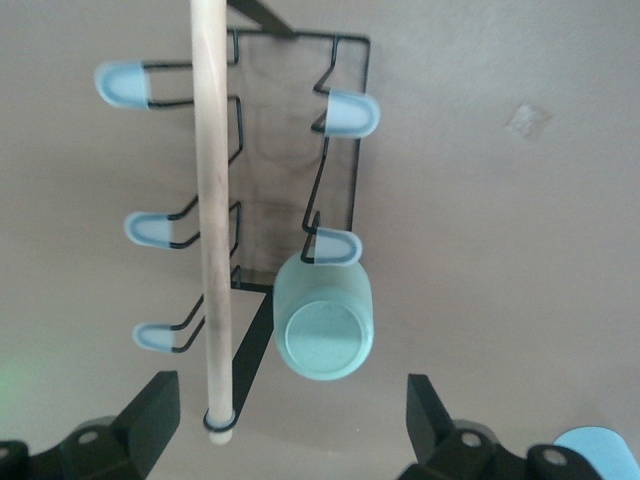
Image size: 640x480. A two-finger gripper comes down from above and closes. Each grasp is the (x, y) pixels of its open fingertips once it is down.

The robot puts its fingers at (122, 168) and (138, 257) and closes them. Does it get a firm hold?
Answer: No

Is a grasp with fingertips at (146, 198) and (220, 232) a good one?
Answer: No

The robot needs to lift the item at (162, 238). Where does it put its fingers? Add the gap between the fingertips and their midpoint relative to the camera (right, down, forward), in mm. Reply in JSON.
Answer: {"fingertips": [[172, 168], [183, 257]], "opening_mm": 56, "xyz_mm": [-86, -16, 231]}

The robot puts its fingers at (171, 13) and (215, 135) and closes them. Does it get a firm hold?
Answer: No

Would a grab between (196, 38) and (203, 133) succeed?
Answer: No

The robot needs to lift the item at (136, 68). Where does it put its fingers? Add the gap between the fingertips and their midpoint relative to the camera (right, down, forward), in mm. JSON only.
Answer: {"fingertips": [[151, 43], [162, 125]], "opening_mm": 41, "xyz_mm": [-88, -83, 205]}

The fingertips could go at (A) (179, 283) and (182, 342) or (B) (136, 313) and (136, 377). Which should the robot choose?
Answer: A

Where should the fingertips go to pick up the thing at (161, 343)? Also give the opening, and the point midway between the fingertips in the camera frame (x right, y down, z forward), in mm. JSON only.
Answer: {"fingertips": [[177, 271], [187, 355]], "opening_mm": 65, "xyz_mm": [-93, 49, 257]}

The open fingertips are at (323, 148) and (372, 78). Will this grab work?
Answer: Yes

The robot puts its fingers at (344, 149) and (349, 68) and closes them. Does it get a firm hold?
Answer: Yes

